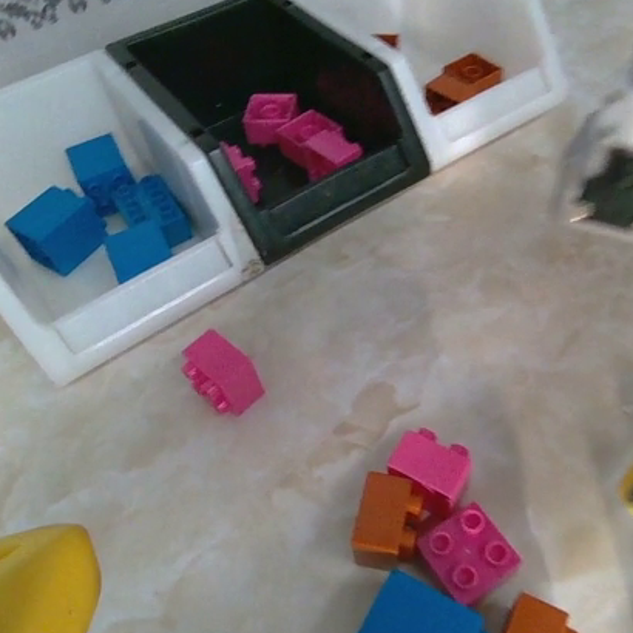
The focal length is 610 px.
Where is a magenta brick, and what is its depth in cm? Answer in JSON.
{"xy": [465, 550], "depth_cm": 24.9}
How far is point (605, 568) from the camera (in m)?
0.259
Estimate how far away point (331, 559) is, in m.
0.268
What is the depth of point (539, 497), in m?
0.279
